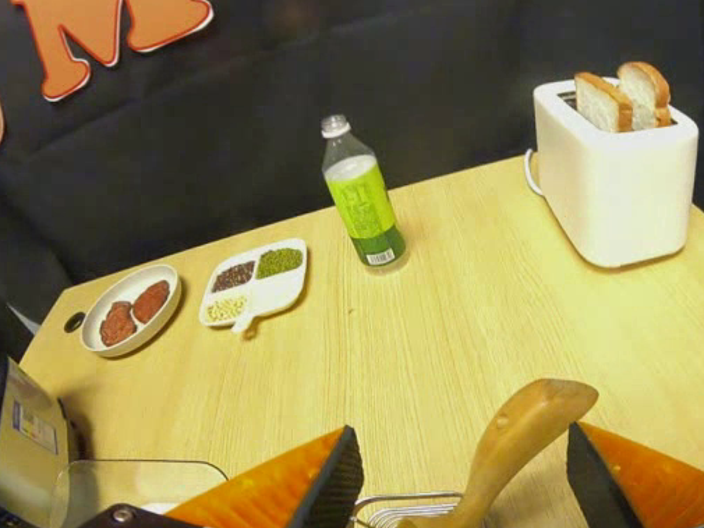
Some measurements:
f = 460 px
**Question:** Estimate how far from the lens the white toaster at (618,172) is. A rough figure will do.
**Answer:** 326 mm.

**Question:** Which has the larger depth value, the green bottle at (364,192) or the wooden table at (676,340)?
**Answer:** The green bottle is more distant.

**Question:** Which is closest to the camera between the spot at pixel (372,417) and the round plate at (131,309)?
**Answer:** The spot at pixel (372,417) is closer to the camera.

